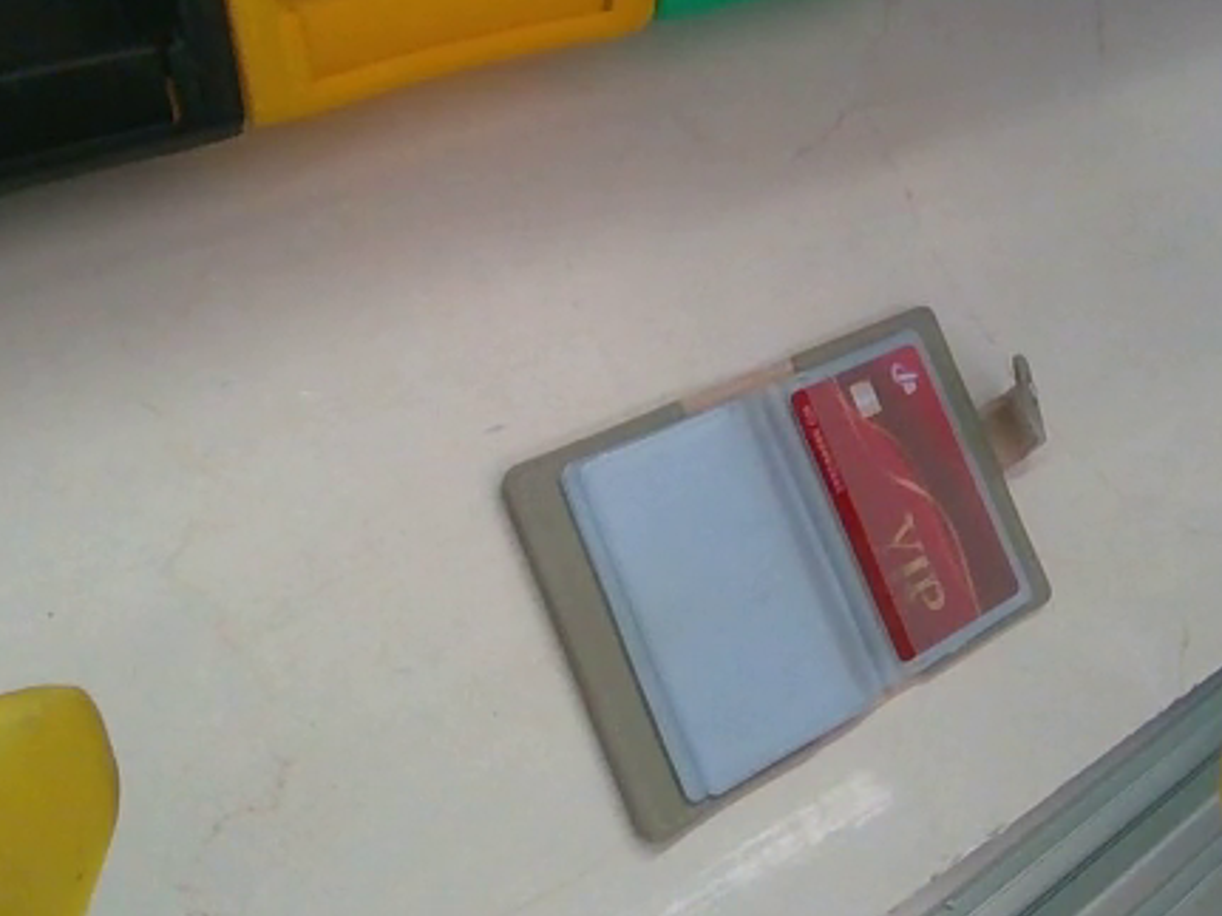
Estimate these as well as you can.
Operator: Hooking the red credit card near <877, 423> and towing it leftward across the picture would take it which way, away from the centre or toward the centre?
Robot: toward the centre
Operator: Would cropping away the right half of the photo leave the red credit card near <877, 423> in it?
Robot: no
